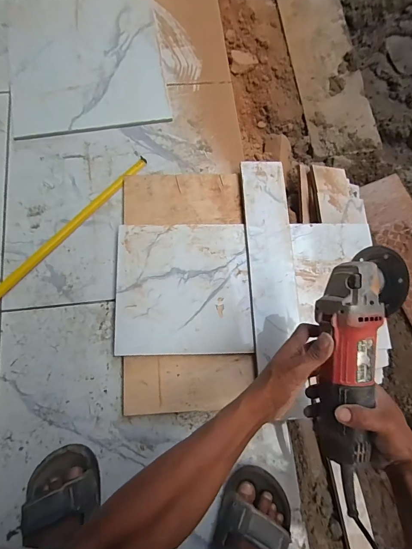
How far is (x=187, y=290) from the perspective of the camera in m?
0.594

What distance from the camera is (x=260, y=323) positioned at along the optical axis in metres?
0.571

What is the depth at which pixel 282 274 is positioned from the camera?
60.3cm

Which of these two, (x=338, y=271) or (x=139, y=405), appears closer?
(x=338, y=271)

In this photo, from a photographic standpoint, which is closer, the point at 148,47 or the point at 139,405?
the point at 139,405

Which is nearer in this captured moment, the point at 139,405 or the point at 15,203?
the point at 139,405

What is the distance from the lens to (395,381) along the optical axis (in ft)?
2.273

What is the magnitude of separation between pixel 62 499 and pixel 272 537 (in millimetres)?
318

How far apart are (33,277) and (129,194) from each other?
246 millimetres

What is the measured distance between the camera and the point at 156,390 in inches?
21.58

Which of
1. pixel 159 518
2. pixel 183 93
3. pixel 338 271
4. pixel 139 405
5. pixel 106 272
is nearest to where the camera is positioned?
pixel 159 518

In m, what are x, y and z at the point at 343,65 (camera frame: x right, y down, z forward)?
(0.414, -0.628, 1.010)

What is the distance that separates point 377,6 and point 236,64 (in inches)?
26.99

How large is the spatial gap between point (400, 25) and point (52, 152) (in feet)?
4.226

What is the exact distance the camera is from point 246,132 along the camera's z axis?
33.57 inches

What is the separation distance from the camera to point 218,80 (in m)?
0.789

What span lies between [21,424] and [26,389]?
0.191 feet

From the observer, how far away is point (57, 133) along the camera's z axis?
28.16 inches

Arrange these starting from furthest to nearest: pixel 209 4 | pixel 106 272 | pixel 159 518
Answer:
pixel 209 4 → pixel 106 272 → pixel 159 518

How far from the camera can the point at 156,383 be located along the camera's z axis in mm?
550

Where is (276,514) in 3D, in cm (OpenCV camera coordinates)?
(11.2, 38.1, 48.9)

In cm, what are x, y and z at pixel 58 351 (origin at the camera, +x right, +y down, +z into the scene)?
(-26.9, 14.2, 57.6)

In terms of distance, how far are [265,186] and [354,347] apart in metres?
0.394
